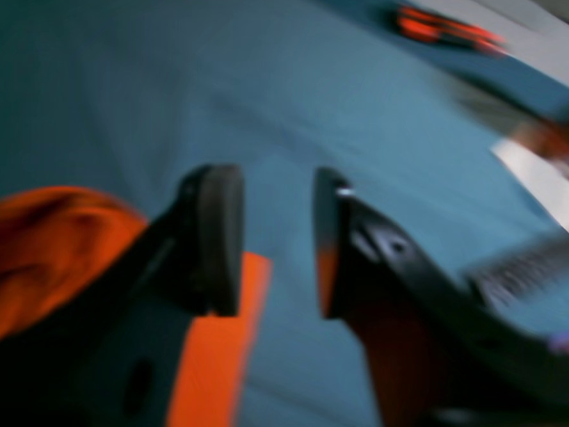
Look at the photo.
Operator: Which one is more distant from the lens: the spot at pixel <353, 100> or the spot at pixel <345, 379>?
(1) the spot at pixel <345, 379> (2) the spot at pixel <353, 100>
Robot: (2) the spot at pixel <353, 100>
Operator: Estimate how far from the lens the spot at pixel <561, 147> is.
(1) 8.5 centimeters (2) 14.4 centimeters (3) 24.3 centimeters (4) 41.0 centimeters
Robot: (4) 41.0 centimeters
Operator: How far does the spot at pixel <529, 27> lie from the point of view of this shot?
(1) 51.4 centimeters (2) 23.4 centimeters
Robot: (1) 51.4 centimeters
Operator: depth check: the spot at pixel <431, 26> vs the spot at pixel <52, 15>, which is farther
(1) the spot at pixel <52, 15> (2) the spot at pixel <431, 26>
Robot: (2) the spot at pixel <431, 26>
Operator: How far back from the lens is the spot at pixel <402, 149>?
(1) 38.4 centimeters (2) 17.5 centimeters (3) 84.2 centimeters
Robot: (1) 38.4 centimeters
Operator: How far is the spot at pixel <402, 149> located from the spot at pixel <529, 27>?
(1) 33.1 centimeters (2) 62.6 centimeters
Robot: (1) 33.1 centimeters
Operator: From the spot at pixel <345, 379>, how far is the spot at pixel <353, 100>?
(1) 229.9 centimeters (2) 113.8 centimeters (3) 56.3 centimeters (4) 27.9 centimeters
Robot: (4) 27.9 centimeters
